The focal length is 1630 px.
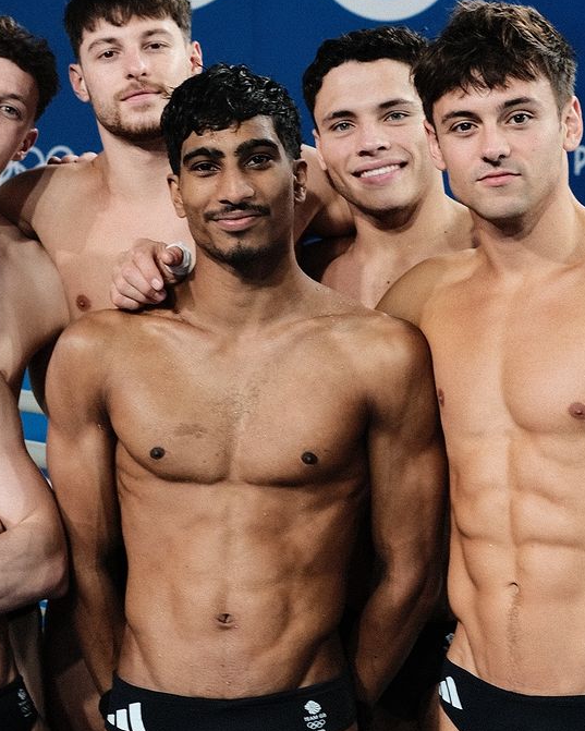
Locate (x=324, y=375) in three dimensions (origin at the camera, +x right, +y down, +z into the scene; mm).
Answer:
(54, 16, 2818)

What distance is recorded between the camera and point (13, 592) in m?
2.84

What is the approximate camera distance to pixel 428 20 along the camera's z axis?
7425mm

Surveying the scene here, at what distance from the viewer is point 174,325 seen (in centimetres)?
290

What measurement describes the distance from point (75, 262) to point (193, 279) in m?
0.70

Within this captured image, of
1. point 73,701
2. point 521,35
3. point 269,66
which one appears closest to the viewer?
point 521,35

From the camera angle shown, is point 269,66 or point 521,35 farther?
point 269,66

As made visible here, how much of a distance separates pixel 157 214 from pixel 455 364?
3.27 feet

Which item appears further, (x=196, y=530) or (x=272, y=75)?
(x=272, y=75)

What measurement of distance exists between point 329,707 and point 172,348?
0.68 meters

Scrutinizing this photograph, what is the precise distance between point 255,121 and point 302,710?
3.34 ft

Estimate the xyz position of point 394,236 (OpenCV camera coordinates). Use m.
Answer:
(0.22, -0.28, 3.50)

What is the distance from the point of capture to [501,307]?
2.80m

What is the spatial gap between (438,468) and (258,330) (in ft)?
1.31

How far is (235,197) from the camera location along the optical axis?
272 cm

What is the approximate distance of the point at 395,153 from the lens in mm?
3375

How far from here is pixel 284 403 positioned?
281 centimetres

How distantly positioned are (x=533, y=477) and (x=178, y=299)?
72 cm

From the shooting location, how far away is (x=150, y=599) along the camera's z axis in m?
2.88

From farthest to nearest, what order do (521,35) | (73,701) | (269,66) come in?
(269,66) → (73,701) → (521,35)

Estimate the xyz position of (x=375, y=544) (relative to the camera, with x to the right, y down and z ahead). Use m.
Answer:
(0.15, 0.32, 2.94)

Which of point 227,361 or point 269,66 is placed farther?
point 269,66

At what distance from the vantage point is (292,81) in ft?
22.7
